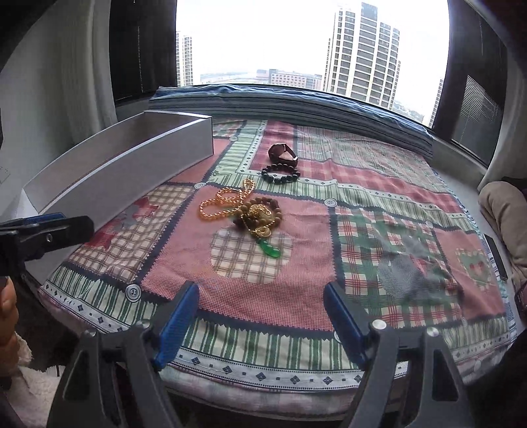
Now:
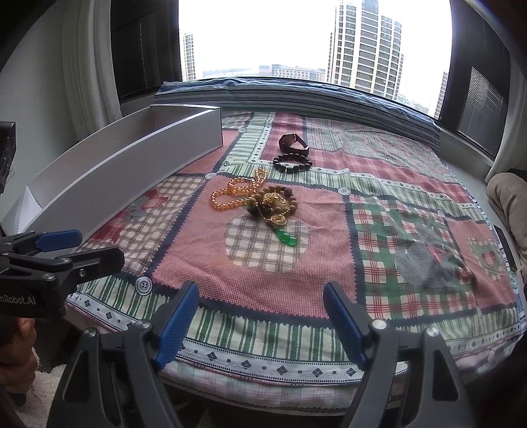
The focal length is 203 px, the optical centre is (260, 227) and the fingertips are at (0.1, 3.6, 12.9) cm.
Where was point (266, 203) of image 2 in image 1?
[252, 215]
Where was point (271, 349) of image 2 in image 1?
[251, 357]
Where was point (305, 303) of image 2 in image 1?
[285, 313]
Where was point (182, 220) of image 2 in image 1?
[171, 230]
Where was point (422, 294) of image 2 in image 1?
[404, 306]
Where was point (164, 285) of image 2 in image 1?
[152, 293]
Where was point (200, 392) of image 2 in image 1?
[185, 394]
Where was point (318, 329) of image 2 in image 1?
[297, 339]
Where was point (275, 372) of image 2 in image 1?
[254, 378]
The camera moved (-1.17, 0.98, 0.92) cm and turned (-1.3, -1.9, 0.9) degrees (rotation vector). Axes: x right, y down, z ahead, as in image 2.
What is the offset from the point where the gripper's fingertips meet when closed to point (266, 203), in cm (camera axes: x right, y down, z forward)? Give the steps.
Match in image 1: (252, 215)
Lens distortion: small
Corrected for the turn = (252, 215) rotated by (1.3, 1.9, -0.9) degrees = (259, 210)
Parallax in x = 259 - 266 = -7 px, too small to triangulate
Estimated depth: about 29.3 cm
Right of the camera = (x - centre x) * depth / focal length = (266 - 260) * 29.3 / 203 = 0.9 cm
Down from the camera = (y - centre y) * depth / focal length = (203 - 227) * 29.3 / 203 = -3.5 cm
From the fingertips = (right, down, depth) - fingertips = (0.9, -3.5, 29.3) - (0.1, 3.6, 12.9) = (0.8, -7.1, 16.4) cm
Is that point where the fingertips would close? no
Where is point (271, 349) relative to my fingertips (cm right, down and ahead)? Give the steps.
Match in image 1: (251, 357)
Lens distortion: too large to triangulate
Estimated depth: about 16.5 cm
Right of the camera: about 1.1 cm
Down from the camera: about 11.5 cm
From the fingertips = (right, down, depth) - fingertips = (1.1, 11.5, 16.5) - (0.1, 3.6, 12.9) = (1.0, 7.9, 3.6) cm
Is that point where the fingertips would close? no
